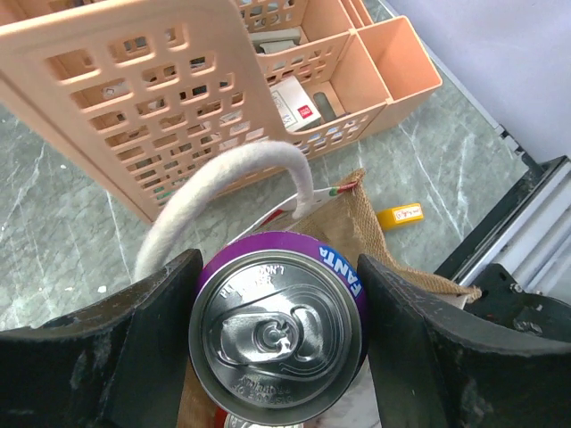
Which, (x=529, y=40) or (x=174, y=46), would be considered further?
(x=529, y=40)

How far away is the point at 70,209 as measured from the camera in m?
0.344

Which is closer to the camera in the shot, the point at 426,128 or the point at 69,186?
the point at 69,186

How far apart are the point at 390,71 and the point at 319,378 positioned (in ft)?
1.274

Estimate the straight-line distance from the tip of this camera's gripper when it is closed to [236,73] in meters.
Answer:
0.093

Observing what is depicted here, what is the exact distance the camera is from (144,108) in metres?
0.166

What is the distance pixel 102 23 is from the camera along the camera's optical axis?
10.7 cm

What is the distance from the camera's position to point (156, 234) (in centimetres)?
11.9

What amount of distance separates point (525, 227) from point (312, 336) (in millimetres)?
442

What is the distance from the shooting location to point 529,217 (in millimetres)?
439

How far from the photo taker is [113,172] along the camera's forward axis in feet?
0.682

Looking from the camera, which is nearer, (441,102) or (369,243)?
(369,243)

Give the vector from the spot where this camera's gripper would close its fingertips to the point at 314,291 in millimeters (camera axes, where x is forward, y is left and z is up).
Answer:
(-42, -8, -4)

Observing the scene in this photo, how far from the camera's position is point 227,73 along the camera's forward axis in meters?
0.165

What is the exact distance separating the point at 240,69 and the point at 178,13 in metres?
0.051

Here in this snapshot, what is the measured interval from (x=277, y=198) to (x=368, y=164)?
11.8cm

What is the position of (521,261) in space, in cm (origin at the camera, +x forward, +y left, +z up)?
(42.5, -29.1, -5.6)

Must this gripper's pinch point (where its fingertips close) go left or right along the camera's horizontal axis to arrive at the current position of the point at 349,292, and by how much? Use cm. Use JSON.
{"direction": "right", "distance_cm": 1.7}

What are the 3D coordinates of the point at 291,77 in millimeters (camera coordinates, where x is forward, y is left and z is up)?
(366, -7, 146)

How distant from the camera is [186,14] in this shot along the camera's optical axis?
119mm

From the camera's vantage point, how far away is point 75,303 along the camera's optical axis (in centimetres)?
32.8

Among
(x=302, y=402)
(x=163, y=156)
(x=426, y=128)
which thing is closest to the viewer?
(x=302, y=402)

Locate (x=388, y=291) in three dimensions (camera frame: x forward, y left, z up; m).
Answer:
(0.104, -0.031, -0.022)

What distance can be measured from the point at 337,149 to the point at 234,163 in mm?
306

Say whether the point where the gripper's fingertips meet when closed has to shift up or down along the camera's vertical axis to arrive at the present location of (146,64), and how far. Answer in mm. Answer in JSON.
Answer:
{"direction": "up", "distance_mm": 77}

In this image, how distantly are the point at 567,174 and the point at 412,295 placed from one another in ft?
1.647

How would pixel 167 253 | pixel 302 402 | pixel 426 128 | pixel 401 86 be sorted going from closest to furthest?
pixel 302 402, pixel 167 253, pixel 401 86, pixel 426 128
